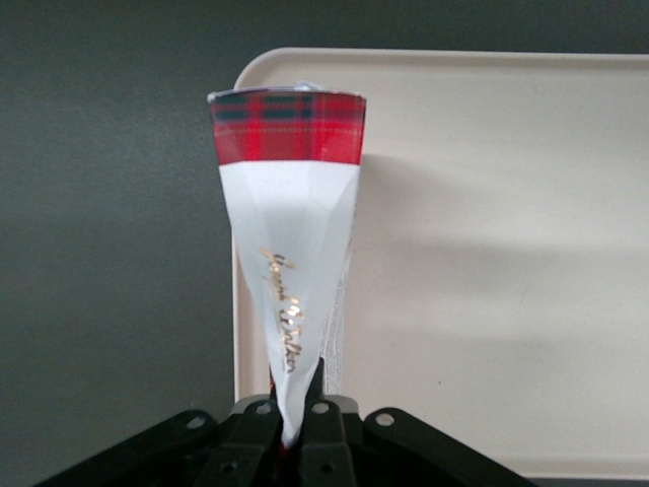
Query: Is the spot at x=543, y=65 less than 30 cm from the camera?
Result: yes
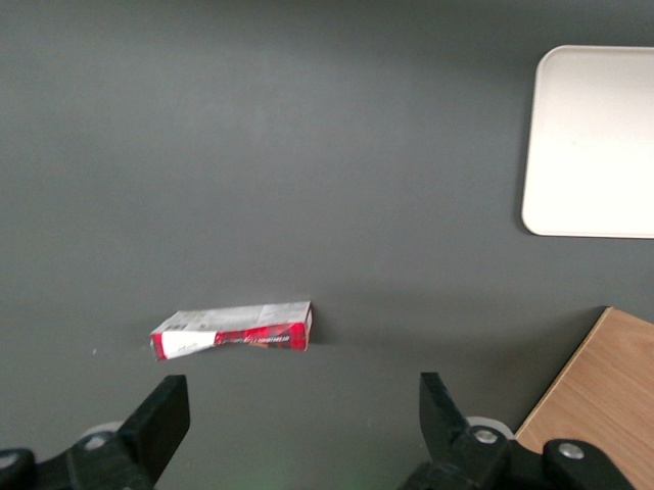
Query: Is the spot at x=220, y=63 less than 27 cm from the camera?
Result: no
